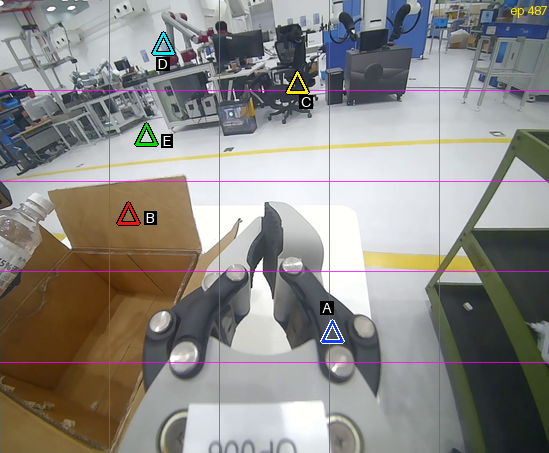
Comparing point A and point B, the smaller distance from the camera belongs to point A.
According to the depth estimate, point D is 5.01 m from the camera.
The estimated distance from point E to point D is 3.14 m.
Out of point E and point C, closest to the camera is point C.
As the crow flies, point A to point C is 3.42 m.
